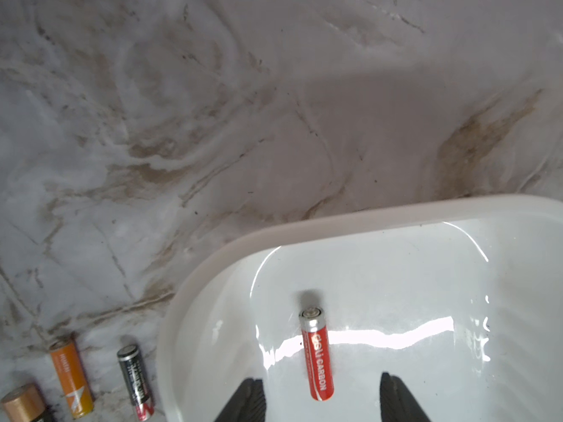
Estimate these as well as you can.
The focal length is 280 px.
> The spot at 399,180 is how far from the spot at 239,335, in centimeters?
About 12.1 centimeters
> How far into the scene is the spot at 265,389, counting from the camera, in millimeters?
About 168 millimeters
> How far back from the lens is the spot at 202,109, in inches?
About 6.0 inches
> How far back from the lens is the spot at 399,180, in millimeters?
About 145 millimeters
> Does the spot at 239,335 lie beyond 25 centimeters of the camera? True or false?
False
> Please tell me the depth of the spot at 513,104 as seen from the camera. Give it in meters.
About 0.132 meters
